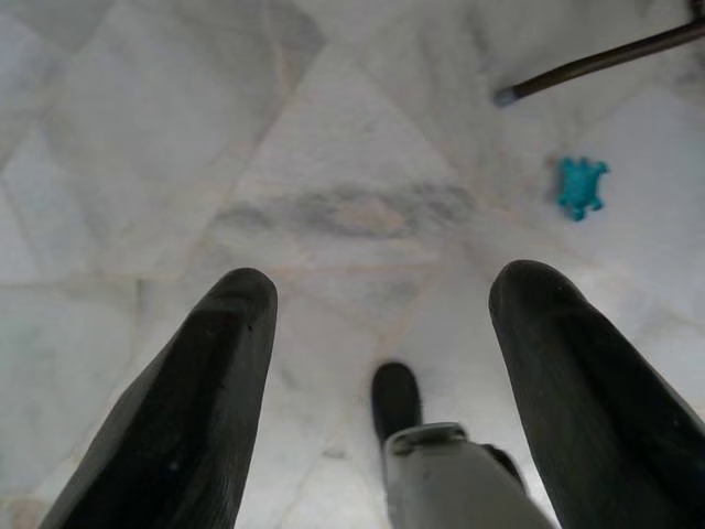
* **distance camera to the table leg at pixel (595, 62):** 22.5 inches
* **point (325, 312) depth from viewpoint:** 25.6 inches
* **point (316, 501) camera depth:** 25.0 inches
